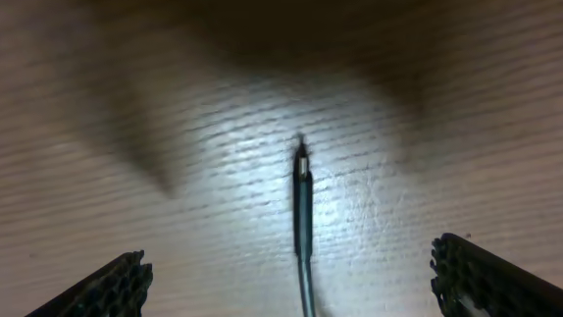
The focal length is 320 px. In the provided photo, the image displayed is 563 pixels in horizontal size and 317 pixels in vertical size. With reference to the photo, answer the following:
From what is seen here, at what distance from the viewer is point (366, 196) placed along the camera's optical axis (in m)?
0.115

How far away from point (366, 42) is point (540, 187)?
8.5 centimetres

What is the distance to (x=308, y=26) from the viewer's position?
0.086 metres

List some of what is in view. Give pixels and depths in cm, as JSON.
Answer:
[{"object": "charger", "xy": [301, 200], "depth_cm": 11.2}]

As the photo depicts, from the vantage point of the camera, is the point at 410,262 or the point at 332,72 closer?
the point at 332,72

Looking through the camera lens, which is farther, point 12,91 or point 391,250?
point 391,250

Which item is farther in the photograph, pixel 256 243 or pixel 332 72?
pixel 256 243

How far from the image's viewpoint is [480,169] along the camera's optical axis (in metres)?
0.110

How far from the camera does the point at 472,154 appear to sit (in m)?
0.107

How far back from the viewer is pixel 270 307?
0.144 meters

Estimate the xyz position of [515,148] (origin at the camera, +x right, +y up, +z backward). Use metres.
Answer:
(0.078, 0.003, -0.105)

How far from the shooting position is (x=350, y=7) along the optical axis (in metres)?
0.084

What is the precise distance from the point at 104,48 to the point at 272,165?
2.38 inches

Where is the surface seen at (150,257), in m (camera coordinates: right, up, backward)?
(-0.053, -0.040, -0.128)

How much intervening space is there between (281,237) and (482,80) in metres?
0.085

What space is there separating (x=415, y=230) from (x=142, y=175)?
0.102 m

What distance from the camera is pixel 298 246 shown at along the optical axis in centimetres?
12.3

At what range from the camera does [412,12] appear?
0.085 m
